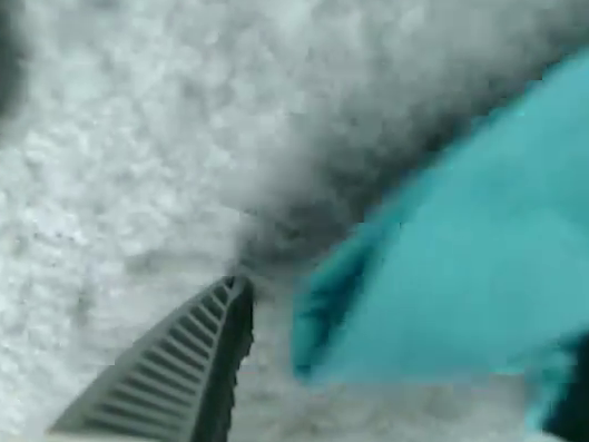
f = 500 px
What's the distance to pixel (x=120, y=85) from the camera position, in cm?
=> Around 11.3 cm
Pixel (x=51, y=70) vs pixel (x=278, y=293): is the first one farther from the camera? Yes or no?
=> No
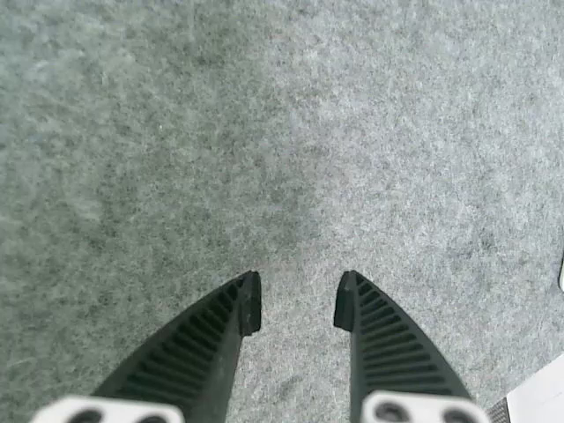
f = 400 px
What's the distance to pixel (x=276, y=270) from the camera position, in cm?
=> Around 17.2 cm
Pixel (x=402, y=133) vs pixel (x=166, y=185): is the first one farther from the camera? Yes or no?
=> Yes
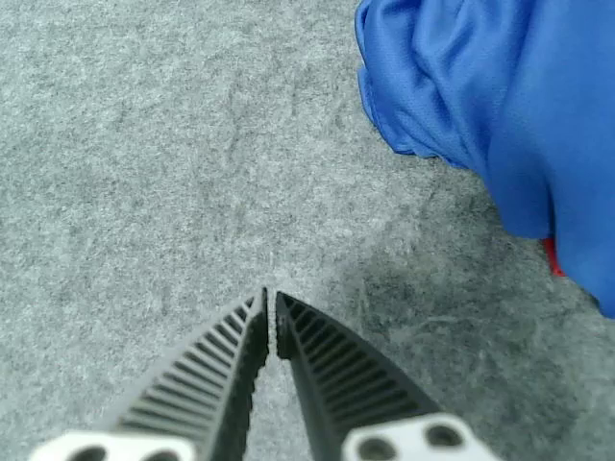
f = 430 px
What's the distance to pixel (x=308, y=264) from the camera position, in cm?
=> Around 17.6 cm
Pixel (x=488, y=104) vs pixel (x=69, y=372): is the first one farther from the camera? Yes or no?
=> No
